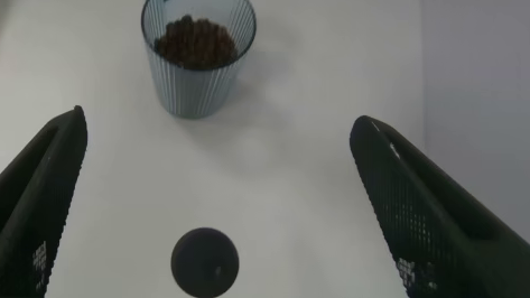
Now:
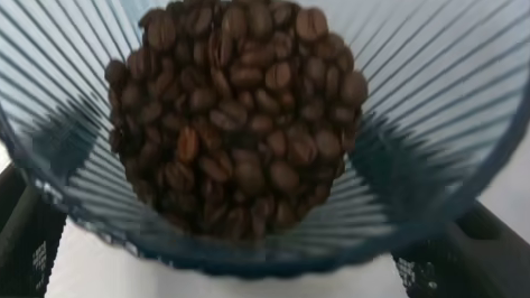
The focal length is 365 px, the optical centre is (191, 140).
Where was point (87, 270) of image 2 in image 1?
[132, 128]
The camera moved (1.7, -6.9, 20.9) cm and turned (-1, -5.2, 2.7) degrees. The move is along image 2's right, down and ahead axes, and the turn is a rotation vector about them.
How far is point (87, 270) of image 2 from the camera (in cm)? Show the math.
Match in image 1: (132, 128)
Lens distortion: small
With the camera's turn undone = (132, 128) rotated by (1, 5.2, -2.7) degrees = (165, 124)
Disparity in y = 124 − 270 = -146 px
Pixels from centre = 124 − 140 = -16 px
Depth = (focal length × move down − pixels from centre × move ahead) ÷ disparity = (365 × (-6.9) − (-16) × 20.9) ÷ (-146) = (-2518.5 − (-334.4)) ÷ (-146) = -2184.1 ÷ (-146) = 15.0 cm
